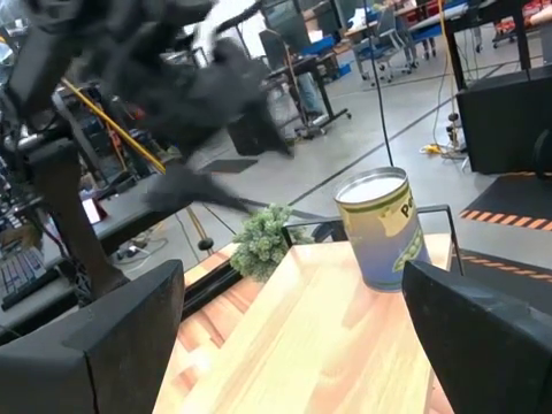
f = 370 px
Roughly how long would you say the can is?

11.3 centimetres

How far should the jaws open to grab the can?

6.1 centimetres

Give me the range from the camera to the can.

30.9 centimetres

